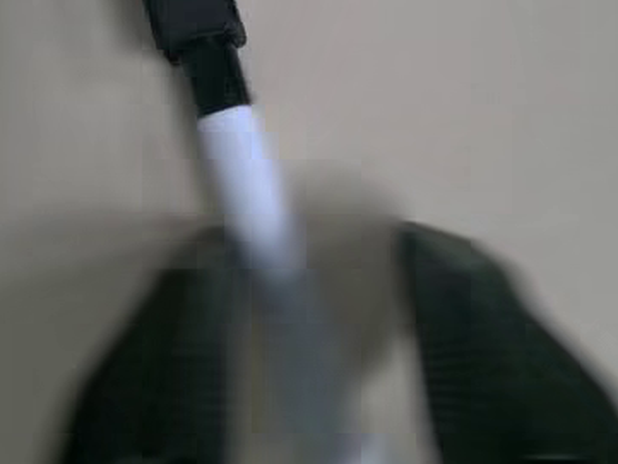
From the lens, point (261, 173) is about 98 mm away.
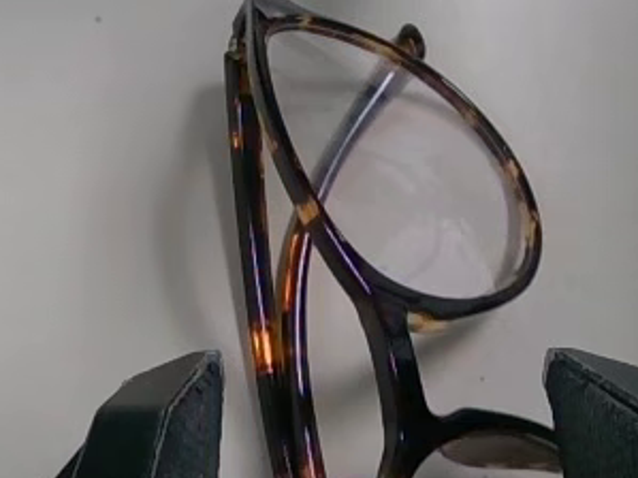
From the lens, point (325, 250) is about 126 mm away.
